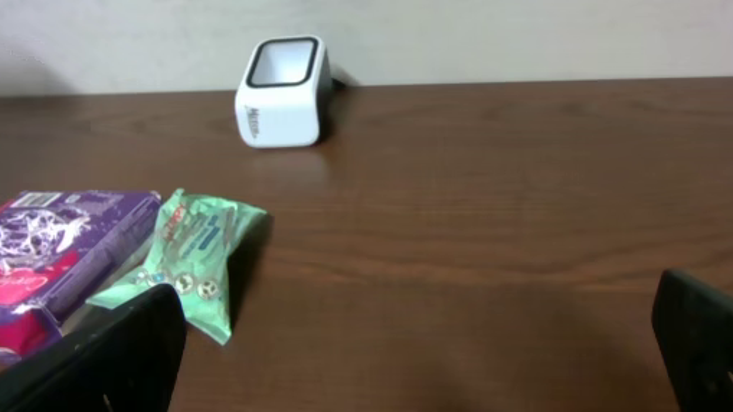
Input: Which horizontal direction in the frame leads the green packet at [203, 224] to the barcode label at [33, 198]?
A. left
B. right
Output: A
Input: If we drive the gripper forward 0.1 m, do the fingertips go past the point where they'd be even with the barcode label at [33, 198]?
A. Yes
B. No
Output: B
Input: Hey, if I nudge the gripper 0.09 m forward, are the fingertips going to end up past the green packet at [203, 224]?
A. No
B. Yes
Output: A
